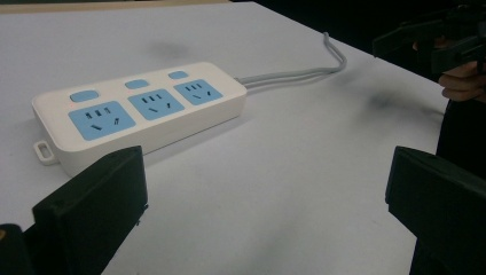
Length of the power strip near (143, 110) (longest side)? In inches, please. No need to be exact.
6

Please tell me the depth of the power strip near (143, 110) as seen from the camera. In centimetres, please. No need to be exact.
19

